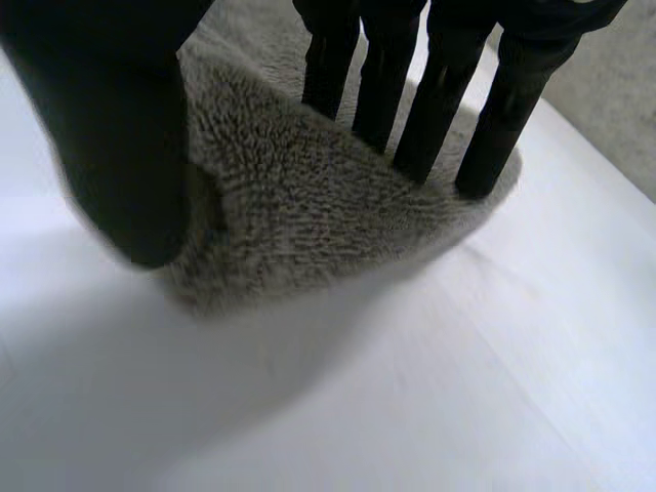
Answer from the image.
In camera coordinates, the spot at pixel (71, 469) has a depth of 89 mm.
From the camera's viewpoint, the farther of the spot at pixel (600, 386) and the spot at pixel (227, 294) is the spot at pixel (600, 386).
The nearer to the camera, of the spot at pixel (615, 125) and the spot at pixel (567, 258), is the spot at pixel (567, 258).
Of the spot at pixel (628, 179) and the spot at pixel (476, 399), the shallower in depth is the spot at pixel (476, 399).
